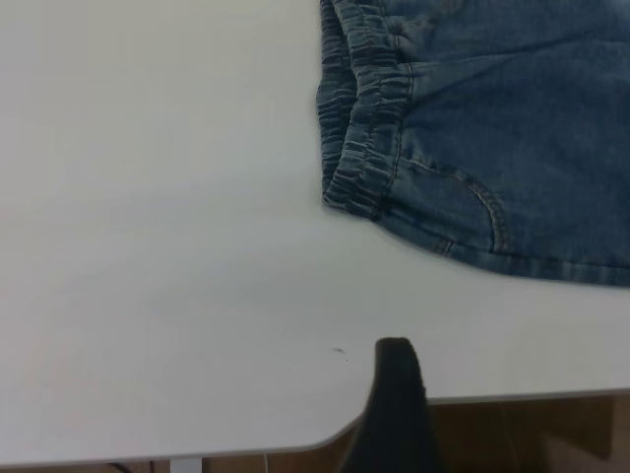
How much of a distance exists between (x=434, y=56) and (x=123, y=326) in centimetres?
31.2

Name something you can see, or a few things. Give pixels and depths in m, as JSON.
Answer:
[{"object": "waistband", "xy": [358, 108], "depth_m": 0.461}]

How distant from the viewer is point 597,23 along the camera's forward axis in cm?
48.0

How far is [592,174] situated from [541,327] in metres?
0.12

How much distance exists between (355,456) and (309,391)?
33.4 centimetres

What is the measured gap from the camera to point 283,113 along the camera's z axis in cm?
49.2

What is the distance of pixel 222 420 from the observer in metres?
0.41

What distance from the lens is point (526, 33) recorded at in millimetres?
478

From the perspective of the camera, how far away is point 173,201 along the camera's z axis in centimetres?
47.3

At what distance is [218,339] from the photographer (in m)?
0.43

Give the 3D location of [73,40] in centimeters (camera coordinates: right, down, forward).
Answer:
(-21.1, -17.3, 51.7)

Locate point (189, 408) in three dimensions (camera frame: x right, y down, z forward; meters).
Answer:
(-0.089, 0.111, 0.410)

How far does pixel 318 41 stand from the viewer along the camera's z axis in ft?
1.72

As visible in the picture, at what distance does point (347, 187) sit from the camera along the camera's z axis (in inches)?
17.68

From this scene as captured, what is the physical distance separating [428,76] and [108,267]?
11.20 inches
